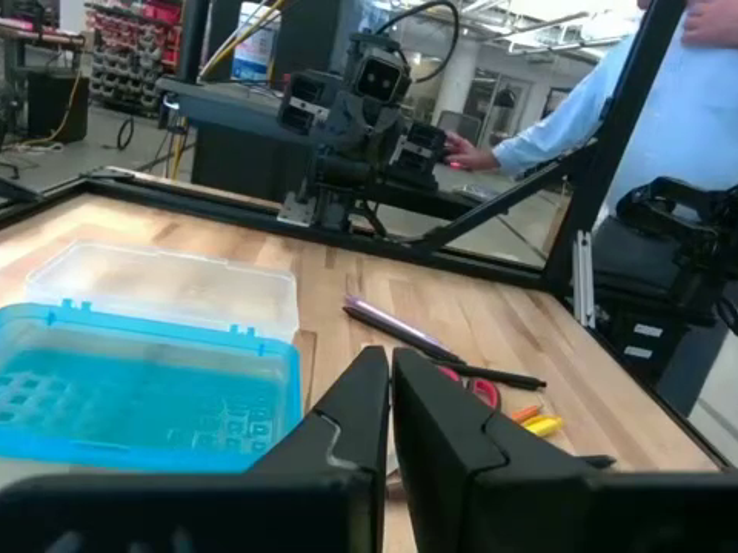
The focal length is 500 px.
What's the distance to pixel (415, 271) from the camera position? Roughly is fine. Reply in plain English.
Its depth is about 66 centimeters.

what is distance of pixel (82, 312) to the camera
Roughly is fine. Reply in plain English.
It's about 34 centimeters away.

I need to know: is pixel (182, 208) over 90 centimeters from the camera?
No.

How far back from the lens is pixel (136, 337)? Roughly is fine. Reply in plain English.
35 centimeters, roughly.

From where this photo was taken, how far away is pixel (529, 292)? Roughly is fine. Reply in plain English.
It's 70 centimeters away.

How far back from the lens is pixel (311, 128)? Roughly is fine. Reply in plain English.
About 56 centimeters from the camera.

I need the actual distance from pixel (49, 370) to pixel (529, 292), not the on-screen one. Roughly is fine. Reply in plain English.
Around 58 centimeters, point to point.

